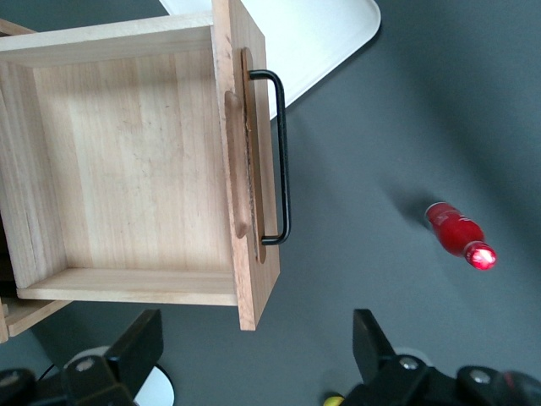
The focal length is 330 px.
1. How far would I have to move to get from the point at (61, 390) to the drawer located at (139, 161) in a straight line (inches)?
13.8 inches
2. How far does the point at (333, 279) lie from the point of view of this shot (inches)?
23.7 inches
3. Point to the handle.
(283, 161)
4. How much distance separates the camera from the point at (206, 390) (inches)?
28.3 inches
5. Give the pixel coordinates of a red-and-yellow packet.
I can't tell, because I don't see any red-and-yellow packet.
